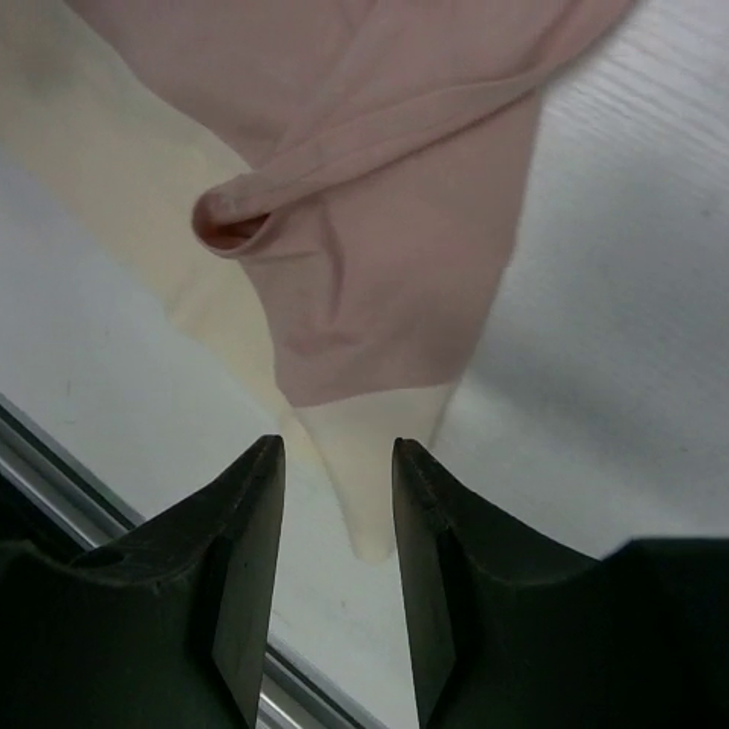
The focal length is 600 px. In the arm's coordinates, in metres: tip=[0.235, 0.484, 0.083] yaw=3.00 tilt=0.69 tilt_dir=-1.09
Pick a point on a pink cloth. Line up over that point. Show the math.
Pink cloth: pixel (380, 117)
Where the gripper would land: (418, 357)
Gap right in the image ≈ -0.016 m
Gap up in the image ≈ 0.078 m
Image right, in the arm's axes = (cos(yaw), sin(yaw)) = (cos(3.00), sin(3.00)) = (-0.990, 0.141)
Image up, in the arm's axes = (-sin(yaw), cos(yaw)) = (-0.141, -0.990)
Move = gap right · image right + gap up · image up = -0.016 · (-0.990, 0.141) + 0.078 · (-0.141, -0.990) = (0.005, -0.079) m
Target = tip + move = (0.235, 0.484) + (0.005, -0.079) = (0.240, 0.405) m
Distance to move = √(0.005² + (-0.079)²) = 0.079 m
Lined up already (within 0.02 m)? 0.079 ≥ 0.02, so no
